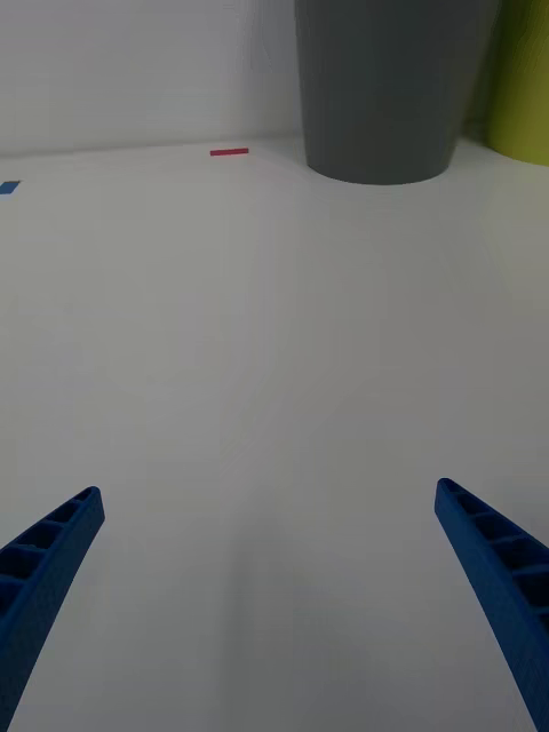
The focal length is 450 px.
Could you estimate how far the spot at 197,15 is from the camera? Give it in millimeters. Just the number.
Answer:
472
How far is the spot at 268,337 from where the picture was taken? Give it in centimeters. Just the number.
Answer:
27.3
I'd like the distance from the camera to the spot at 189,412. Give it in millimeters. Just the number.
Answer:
232
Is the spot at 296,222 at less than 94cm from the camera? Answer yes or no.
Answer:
Yes.
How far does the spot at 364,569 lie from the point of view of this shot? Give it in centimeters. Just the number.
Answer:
17.2
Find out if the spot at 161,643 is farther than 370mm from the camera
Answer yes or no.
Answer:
No.
